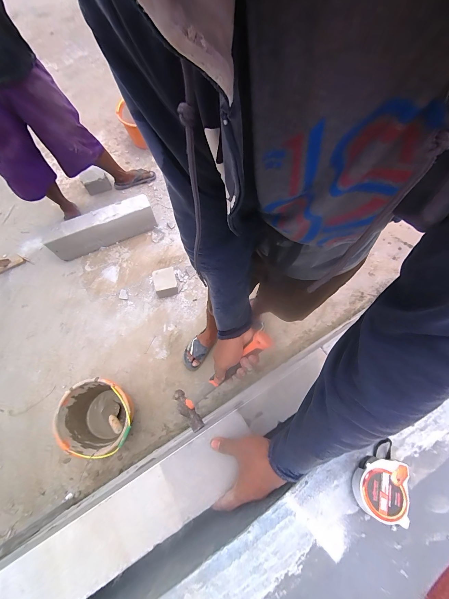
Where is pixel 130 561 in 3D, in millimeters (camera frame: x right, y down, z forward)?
(-145, 407, 389)

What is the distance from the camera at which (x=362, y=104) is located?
177mm

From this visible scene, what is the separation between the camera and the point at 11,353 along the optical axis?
54.17 inches

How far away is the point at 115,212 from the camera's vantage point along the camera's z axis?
1.44m

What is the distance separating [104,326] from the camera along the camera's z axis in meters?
1.42

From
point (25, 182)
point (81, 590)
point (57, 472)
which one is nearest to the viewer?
point (81, 590)

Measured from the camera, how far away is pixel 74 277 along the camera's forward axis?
5.033 ft

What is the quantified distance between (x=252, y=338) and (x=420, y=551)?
15.66 inches

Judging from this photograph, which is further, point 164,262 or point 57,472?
point 164,262

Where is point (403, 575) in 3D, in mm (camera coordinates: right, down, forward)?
(257, 397, 360)

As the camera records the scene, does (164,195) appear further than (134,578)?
Yes

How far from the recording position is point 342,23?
0.477 feet

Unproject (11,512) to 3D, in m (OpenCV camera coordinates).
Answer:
(-0.949, 0.949, 1.115)

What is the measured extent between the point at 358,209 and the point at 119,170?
72.76 inches

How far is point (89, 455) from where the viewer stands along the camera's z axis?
3.322 feet

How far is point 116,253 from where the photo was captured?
5.176 ft

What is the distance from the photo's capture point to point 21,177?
1236 mm

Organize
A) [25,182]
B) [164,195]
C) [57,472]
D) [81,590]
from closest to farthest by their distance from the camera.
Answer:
[81,590] → [57,472] → [25,182] → [164,195]

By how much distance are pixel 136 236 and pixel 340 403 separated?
1589 millimetres

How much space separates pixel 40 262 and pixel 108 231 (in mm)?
509

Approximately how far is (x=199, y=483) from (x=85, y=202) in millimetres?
1880

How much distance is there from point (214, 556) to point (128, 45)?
1.874 ft
